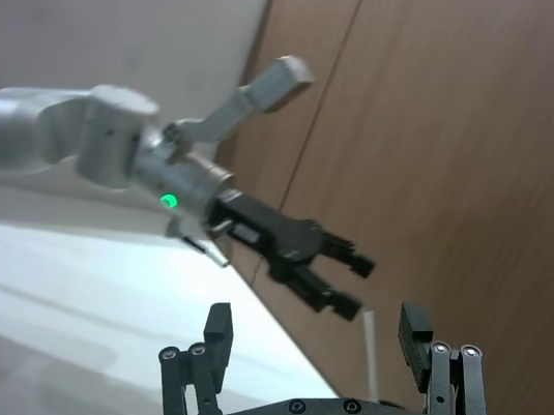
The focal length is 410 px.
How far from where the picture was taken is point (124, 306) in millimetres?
610

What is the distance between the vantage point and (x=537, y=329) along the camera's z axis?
38.8 cm

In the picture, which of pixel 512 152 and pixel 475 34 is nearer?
pixel 512 152

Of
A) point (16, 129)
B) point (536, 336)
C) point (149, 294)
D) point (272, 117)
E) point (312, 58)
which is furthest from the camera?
point (272, 117)

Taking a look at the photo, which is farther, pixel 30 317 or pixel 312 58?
pixel 312 58

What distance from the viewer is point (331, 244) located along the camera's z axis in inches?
14.83

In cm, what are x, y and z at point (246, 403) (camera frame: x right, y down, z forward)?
(-3.8, 24.7, 50.4)

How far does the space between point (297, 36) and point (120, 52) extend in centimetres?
38.3

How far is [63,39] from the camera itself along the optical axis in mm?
848

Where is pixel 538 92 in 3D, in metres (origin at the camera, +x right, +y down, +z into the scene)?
(0.280, -0.123, 0.427)

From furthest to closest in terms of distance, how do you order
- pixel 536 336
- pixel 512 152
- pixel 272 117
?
pixel 272 117 > pixel 512 152 > pixel 536 336

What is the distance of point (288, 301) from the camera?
0.73m

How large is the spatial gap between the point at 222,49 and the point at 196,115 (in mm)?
167

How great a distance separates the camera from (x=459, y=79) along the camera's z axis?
1.672 feet

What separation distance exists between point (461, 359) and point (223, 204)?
0.787 feet

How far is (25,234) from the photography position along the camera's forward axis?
0.71 meters

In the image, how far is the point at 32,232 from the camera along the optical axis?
28.70 inches

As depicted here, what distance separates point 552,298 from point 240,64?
842mm

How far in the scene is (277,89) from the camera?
12.02 inches

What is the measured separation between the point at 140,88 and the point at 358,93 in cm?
53.0

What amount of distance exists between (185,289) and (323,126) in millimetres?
378

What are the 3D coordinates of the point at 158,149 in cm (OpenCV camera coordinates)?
(-10.2, -5.0, 35.7)

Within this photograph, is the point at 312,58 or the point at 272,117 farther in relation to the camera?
the point at 272,117
